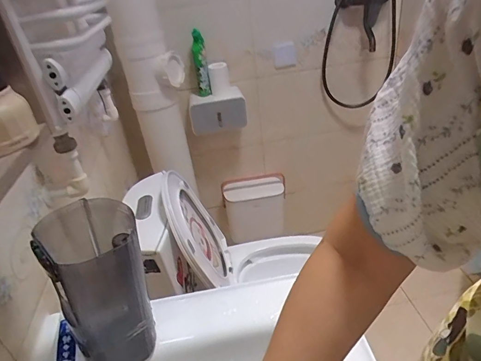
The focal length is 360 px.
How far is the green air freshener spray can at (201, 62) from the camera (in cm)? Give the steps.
Edges: (194, 27), (205, 96)
Physical size ≈ 25.3 cm
Apparent size = √((205 − 194)² + (96 − 27)²) = 70 px
Distance = focal length × physical size / apparent size = 360 × 25.3 / 70 = 130.1 cm
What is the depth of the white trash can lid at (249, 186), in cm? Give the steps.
Edges: (221, 193), (284, 183)
Physical size ≈ 28.6 cm
Apparent size = √((284 − 221)² + (193 − 183)²) = 64 px
Distance = focal length × physical size / apparent size = 360 × 28.6 / 64 = 160.9 cm
